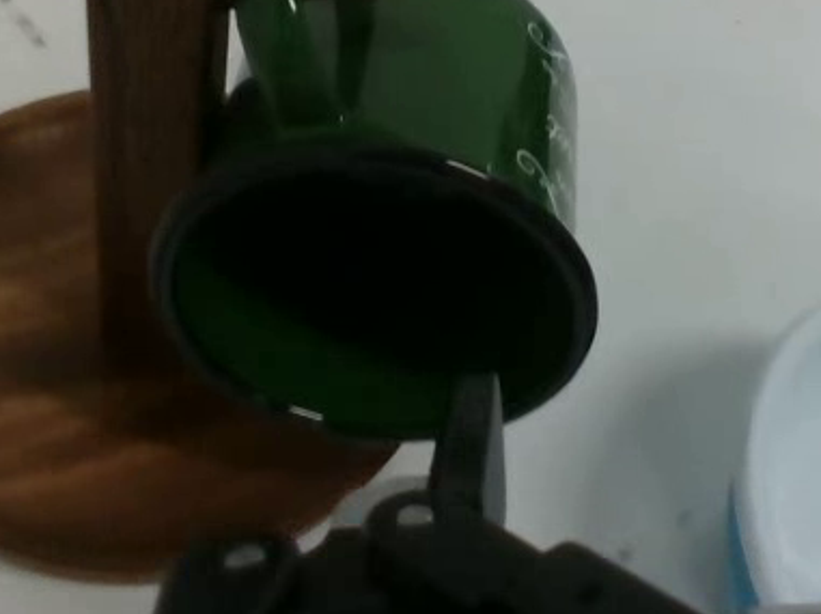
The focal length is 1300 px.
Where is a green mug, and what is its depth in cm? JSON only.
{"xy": [369, 246], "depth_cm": 31.8}
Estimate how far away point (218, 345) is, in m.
0.282
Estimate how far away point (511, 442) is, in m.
0.367
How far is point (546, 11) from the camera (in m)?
0.471
